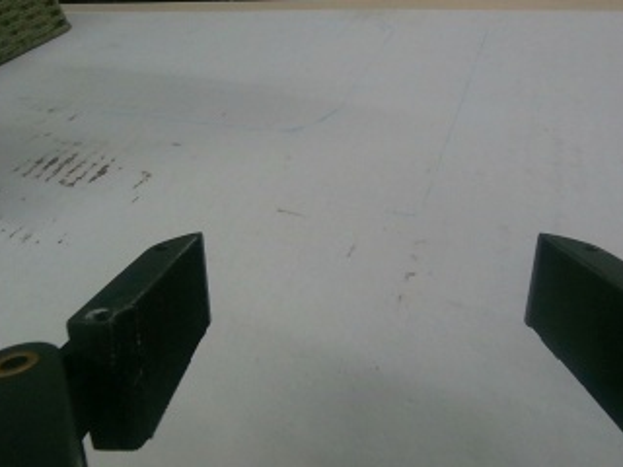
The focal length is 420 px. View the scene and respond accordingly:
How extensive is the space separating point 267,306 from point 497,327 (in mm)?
86

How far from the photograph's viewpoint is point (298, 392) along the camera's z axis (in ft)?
0.465

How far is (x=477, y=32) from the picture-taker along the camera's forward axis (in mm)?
312

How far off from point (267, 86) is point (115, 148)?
0.363 feet

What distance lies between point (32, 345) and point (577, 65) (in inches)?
12.18

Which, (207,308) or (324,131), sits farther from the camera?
(324,131)

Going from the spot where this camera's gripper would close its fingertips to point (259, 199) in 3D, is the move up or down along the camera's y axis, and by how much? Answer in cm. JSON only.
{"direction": "up", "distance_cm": 2.4}

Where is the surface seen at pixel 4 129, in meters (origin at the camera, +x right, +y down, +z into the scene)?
(-0.232, -0.079, 0.327)

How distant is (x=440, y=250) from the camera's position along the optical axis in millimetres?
173

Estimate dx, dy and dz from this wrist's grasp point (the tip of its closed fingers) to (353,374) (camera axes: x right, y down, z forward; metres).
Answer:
(0.001, 0.041, 0.031)

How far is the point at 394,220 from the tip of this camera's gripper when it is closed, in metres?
0.082

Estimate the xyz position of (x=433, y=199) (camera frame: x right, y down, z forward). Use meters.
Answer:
(0.057, -0.016, 0.195)

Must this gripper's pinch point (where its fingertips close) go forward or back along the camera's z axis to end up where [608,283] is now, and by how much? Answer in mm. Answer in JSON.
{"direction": "back", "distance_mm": 38}

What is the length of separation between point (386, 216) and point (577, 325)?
0.114 m

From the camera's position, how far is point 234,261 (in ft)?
0.620

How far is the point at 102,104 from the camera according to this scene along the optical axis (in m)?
0.331

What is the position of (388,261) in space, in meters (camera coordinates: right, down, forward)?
(0.032, 0.012, 0.174)

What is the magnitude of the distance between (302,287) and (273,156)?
9.6 centimetres

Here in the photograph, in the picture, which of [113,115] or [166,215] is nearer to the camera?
[166,215]

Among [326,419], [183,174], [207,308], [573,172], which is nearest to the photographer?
[207,308]

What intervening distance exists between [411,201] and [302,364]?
0.092 m

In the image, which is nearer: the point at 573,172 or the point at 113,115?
the point at 573,172

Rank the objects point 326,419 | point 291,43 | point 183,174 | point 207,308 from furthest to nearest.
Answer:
point 291,43
point 183,174
point 326,419
point 207,308

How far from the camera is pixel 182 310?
8.8cm

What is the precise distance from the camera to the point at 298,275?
0.177 m

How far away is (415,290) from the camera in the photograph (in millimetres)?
161

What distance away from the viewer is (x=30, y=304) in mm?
192
